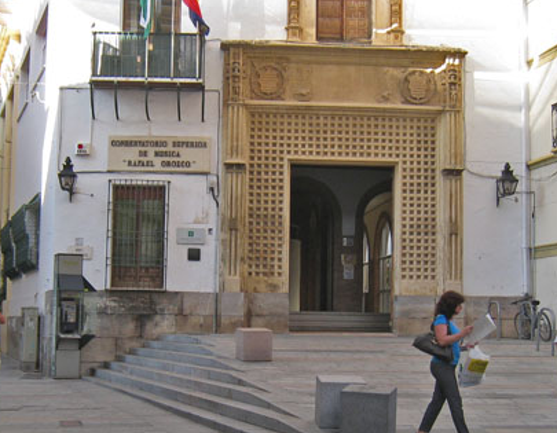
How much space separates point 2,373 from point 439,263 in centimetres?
1064

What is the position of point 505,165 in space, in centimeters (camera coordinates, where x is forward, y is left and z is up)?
(1823, -517, 114)

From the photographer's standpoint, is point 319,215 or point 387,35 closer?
point 387,35

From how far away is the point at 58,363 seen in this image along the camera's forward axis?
634 inches

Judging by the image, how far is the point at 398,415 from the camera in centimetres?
901

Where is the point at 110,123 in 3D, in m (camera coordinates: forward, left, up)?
(17.63, 3.74, 2.07)

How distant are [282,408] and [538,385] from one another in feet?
14.3

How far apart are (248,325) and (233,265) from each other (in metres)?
1.35

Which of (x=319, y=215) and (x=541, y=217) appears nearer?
(x=541, y=217)

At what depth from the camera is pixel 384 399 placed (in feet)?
24.7

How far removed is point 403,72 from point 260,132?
11.7ft

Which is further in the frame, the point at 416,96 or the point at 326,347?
the point at 416,96

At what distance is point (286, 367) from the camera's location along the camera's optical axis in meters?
12.1

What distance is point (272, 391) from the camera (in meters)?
10.0

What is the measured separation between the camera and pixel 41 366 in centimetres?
1754

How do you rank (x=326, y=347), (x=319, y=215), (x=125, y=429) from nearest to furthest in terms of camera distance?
(x=125, y=429) → (x=326, y=347) → (x=319, y=215)

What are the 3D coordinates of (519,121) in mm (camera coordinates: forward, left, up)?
(18724, -5602, 2188)

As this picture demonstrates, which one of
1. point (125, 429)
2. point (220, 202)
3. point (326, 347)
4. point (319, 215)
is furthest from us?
point (319, 215)

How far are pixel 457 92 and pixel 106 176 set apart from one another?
821 centimetres

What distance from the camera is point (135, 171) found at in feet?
57.5

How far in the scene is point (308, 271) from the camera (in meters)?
25.8

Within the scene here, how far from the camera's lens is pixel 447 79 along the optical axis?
18.5 meters

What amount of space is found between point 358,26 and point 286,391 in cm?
1112
